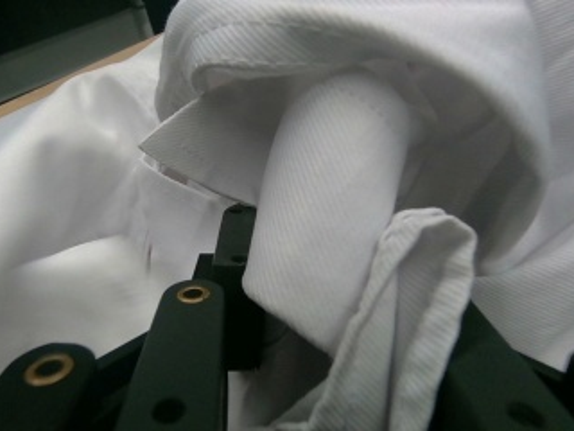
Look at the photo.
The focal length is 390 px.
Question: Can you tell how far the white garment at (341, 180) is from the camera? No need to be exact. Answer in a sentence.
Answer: The depth of the white garment at (341, 180) is 79 mm.

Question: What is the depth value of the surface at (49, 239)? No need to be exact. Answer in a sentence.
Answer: The camera is separated from the surface at (49, 239) by 239 mm.

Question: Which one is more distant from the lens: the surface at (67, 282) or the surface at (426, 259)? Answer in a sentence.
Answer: Of the surface at (67, 282) and the surface at (426, 259), the more distant from the viewpoint is the surface at (67, 282).

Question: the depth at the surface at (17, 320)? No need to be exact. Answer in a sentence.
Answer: The range from the camera to the surface at (17, 320) is 199 mm.

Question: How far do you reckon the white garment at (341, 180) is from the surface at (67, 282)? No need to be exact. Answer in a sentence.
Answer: The vector from the white garment at (341, 180) to the surface at (67, 282) has a length of 192 mm.

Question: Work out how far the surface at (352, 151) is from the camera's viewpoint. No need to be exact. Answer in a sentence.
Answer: The estimated depth of the surface at (352, 151) from the camera is 80 mm.

